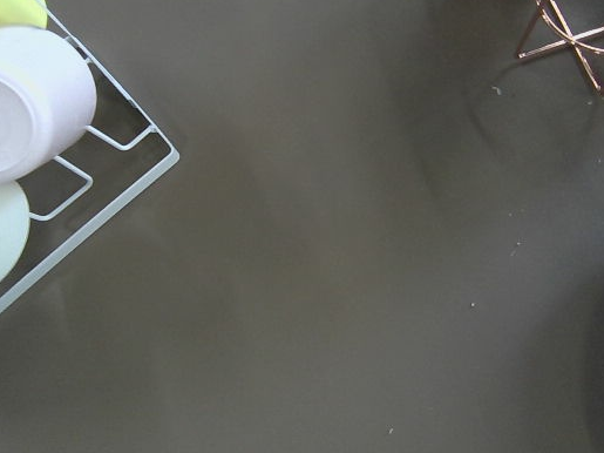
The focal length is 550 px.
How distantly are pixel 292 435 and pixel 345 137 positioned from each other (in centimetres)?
19.8

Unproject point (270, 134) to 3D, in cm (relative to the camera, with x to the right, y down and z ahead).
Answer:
(-2.2, -6.5, 38.5)

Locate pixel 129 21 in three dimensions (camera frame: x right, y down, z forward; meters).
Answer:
(-0.133, -0.158, 0.416)

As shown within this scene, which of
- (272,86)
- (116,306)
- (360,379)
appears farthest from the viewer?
(272,86)

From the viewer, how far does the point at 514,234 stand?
355 millimetres

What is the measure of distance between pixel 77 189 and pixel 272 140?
0.144 m

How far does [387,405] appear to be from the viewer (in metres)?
0.340

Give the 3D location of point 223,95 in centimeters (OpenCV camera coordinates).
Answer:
(-5.7, -9.5, 39.5)

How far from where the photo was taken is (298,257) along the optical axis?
0.365 metres

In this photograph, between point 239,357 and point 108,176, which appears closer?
point 239,357

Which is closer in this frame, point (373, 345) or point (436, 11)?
point (373, 345)

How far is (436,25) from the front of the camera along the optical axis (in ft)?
1.283

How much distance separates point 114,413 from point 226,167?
179 millimetres

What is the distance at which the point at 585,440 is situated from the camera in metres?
0.326

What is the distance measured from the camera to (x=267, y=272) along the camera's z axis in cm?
36.4

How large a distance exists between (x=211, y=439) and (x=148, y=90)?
24.8cm

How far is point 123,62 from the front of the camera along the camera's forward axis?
40.8 cm

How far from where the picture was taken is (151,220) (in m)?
0.380

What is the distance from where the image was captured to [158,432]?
13.73 inches

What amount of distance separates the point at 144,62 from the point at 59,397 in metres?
0.244

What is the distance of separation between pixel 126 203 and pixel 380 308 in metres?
0.190

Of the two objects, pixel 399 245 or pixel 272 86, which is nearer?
pixel 399 245

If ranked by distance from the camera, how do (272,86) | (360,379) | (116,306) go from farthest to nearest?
(272,86)
(116,306)
(360,379)
